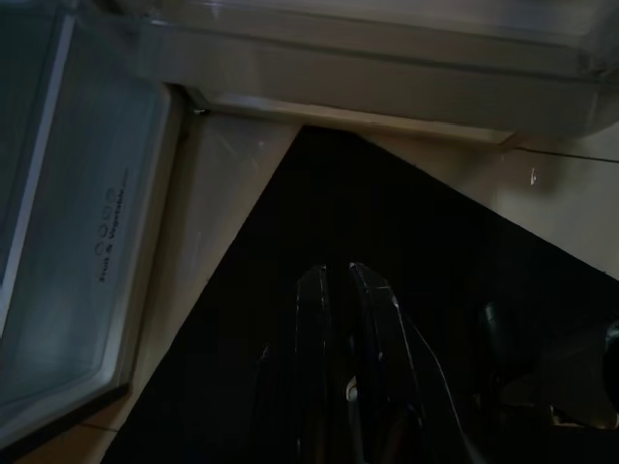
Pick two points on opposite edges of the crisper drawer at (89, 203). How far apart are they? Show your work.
Real size ≈ 47.2 cm
Edge pixels: (89, 33), (89, 400)
Size in pixels = 400 - 33 = 367 px
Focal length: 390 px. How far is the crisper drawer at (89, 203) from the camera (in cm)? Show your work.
Depth = focal length · real size / size in pixels = 390 · 47.2 / 367 = 50.2 cm
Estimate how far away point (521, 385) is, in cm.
54.8
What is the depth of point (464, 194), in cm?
68.6
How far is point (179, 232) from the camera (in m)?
0.704
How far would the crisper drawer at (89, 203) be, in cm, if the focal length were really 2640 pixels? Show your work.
Depth = focal length · real size / size in pixels = 2640 · 47.2 / 367 = 339.5 cm
